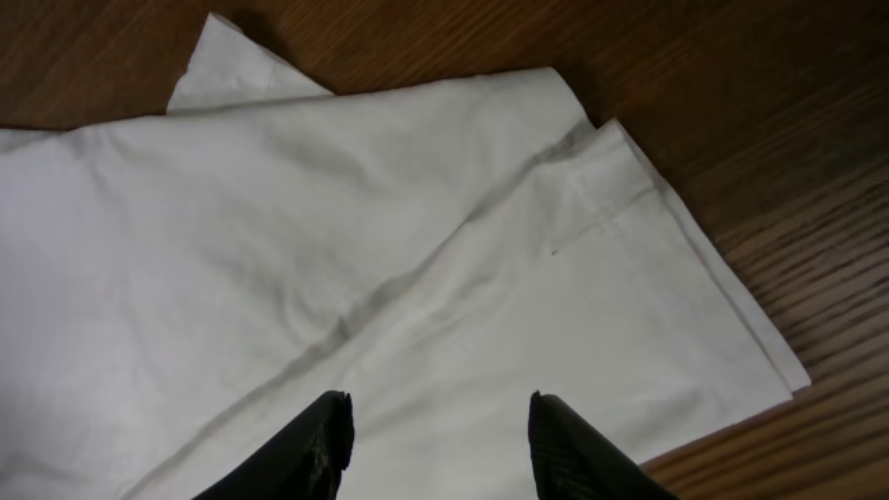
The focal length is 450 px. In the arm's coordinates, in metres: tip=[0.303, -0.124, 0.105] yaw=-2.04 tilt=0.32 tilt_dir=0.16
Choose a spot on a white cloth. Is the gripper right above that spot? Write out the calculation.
White cloth: pixel (418, 247)
Spot straight below the gripper: (491, 282)
Error right in the picture ≈ -0.034 m
Error up in the picture ≈ 0.014 m
Picture right, in the arm's axes = (cos(yaw), sin(yaw)) = (cos(-2.04), sin(-2.04)) = (-0.452, -0.892)
Picture up, in the arm's axes = (-sin(yaw), cos(yaw)) = (0.892, -0.452)
Move = error right * picture right + error up * picture up = -0.034 * (-0.452, -0.892) + 0.014 * (0.892, -0.452) = (0.028, 0.024) m
Target = tip + move = (0.303, -0.124) + (0.028, 0.024) = (0.331, -0.100) m
Length of the move = sqrt(0.028^2 + 0.024^2) = 0.037 m
Lined up (within 0.02 m)? 0.037 >= 0.02, so no
